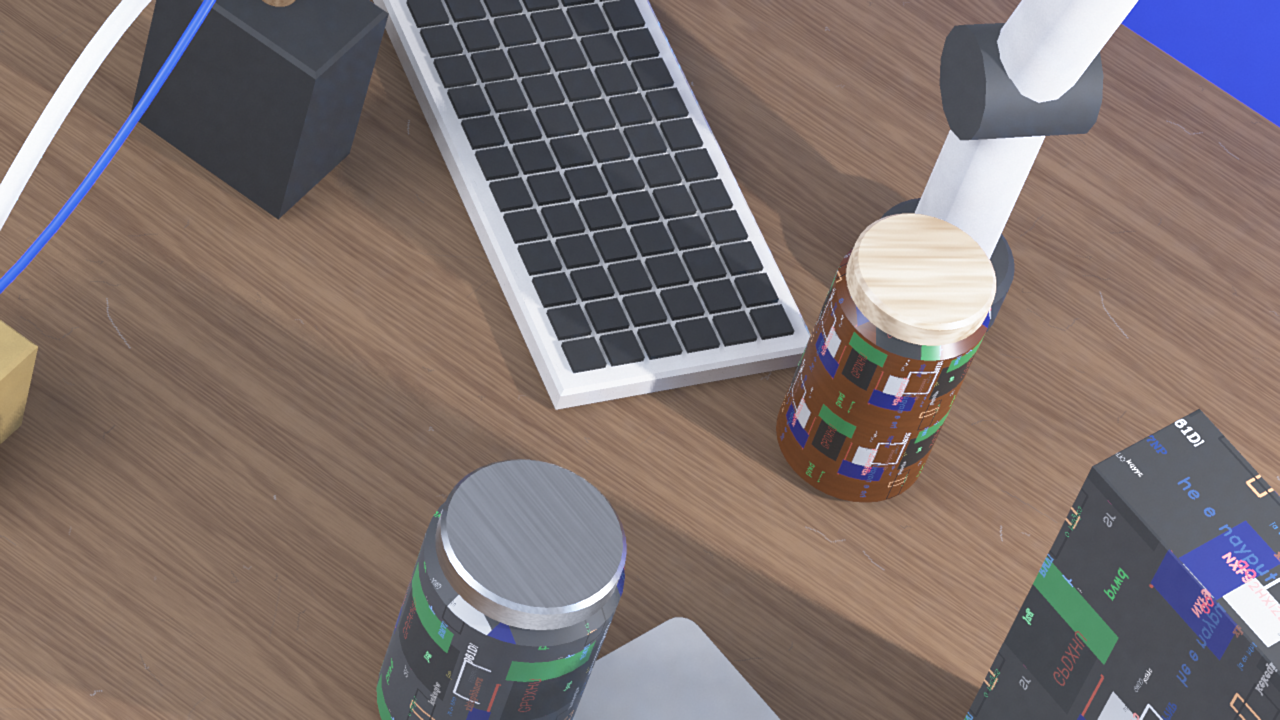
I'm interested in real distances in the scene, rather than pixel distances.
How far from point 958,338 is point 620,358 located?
0.561 feet

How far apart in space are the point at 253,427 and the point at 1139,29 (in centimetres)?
53.8

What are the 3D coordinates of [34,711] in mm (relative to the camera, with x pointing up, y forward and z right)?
(-147, 2012, -253)

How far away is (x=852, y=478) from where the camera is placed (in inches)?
85.02

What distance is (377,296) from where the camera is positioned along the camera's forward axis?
219.0 centimetres

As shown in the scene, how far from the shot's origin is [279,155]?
217.4cm

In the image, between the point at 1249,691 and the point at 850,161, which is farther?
the point at 850,161

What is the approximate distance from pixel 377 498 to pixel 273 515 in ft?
0.16

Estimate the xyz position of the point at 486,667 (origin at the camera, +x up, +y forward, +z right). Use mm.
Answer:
(-125, 1965, -63)

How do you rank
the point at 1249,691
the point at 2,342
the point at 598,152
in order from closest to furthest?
the point at 1249,691 → the point at 2,342 → the point at 598,152

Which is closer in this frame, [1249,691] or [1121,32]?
[1249,691]

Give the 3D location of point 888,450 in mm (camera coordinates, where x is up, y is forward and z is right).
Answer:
(-40, 2143, 111)

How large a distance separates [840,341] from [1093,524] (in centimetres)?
20.9

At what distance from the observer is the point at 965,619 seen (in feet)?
7.07

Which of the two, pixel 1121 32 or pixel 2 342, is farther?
pixel 1121 32

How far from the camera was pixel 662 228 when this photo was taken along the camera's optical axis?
2232 millimetres

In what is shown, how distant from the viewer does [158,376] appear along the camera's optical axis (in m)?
2.13

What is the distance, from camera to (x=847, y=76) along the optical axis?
234.2cm

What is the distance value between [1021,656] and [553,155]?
1.244ft

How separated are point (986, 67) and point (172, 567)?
0.42 m

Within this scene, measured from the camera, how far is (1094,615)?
1.96 m

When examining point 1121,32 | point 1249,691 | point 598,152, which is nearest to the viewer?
point 1249,691

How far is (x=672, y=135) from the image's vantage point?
2.27 meters
